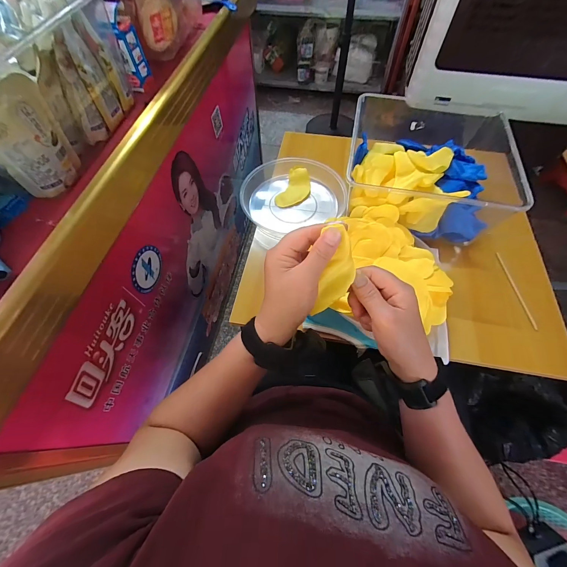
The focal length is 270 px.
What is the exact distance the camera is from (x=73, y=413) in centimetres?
38.7

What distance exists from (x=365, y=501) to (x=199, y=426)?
189mm

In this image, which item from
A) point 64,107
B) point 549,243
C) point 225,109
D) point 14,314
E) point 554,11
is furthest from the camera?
point 549,243

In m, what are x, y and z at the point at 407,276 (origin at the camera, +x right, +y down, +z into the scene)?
(0.206, -0.011, 0.448)

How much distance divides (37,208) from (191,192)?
0.968 ft

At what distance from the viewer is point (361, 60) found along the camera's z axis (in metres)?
1.441

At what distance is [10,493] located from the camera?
0.753m

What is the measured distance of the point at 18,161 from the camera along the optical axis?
0.315 metres

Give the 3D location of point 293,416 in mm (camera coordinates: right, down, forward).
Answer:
(13, 177, 360)

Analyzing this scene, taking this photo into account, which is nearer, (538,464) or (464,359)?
(464,359)

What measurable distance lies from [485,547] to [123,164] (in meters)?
0.574

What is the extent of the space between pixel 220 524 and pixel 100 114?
52.8 centimetres

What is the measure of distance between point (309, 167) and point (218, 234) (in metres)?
0.333

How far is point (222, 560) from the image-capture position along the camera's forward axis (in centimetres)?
16.2

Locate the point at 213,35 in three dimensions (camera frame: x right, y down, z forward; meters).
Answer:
(-0.146, -0.518, 0.563)

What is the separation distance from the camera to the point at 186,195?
1.961 feet

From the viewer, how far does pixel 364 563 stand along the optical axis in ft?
0.605

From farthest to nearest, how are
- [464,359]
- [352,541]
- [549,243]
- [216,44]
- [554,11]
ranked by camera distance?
1. [549,243]
2. [554,11]
3. [216,44]
4. [464,359]
5. [352,541]

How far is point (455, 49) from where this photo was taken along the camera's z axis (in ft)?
2.993

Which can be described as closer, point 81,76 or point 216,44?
point 81,76

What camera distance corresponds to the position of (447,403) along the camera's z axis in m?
0.309

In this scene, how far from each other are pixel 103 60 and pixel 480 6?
3.625 feet
